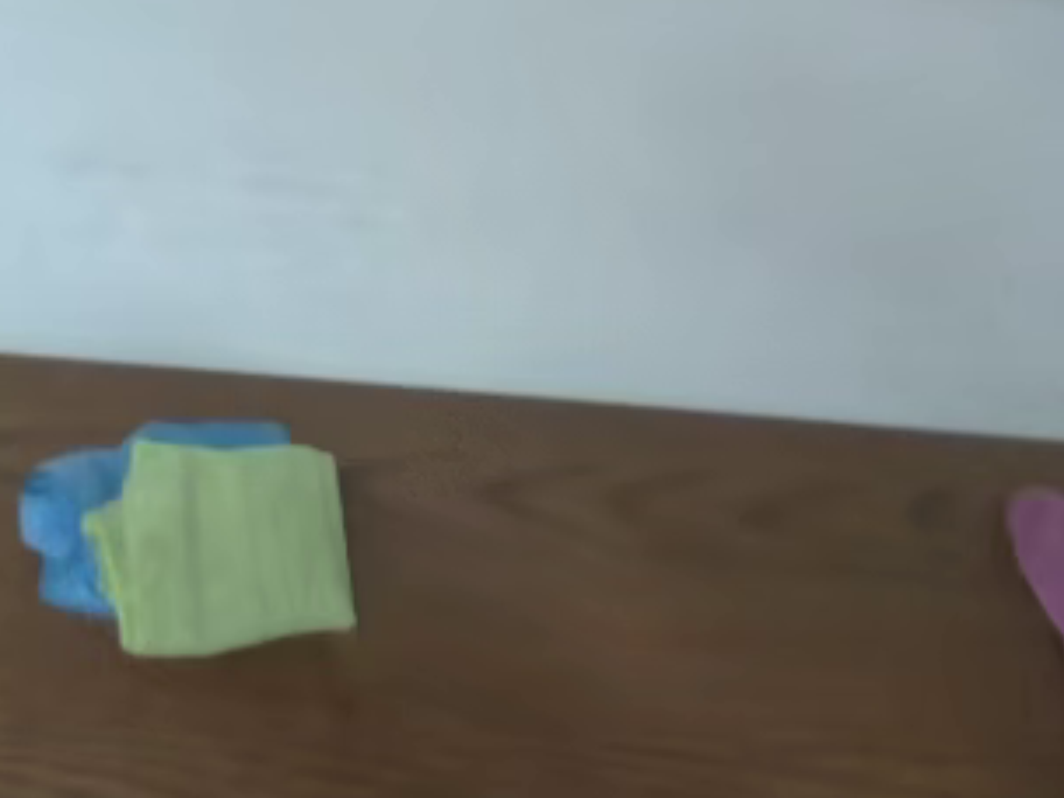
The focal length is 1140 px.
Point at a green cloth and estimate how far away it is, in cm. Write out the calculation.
Position in the image: (218, 540)
Edges: (100, 557), (339, 526)
Size in the image = √((339 - 100)² + (557 - 526)²) = 241 px
Physical size ≈ 14.9 cm
Depth = focal length · physical size / size in the image = 1140 · 14.9 / 241 = 70.5 cm
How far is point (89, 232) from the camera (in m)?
0.832
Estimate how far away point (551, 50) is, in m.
0.733
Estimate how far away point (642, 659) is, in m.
0.759
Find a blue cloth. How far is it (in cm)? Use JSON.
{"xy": [71, 488], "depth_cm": 74.1}
